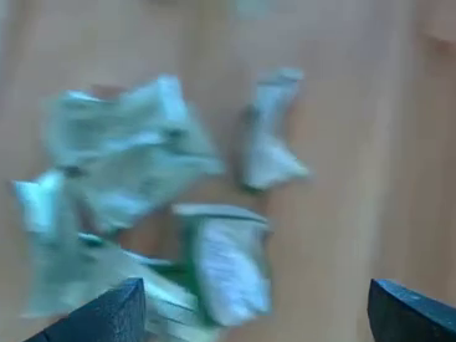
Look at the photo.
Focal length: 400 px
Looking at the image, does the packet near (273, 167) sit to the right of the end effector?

Yes

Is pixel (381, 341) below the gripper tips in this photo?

Yes

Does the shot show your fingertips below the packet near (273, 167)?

Yes

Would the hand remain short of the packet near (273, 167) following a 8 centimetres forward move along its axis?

No

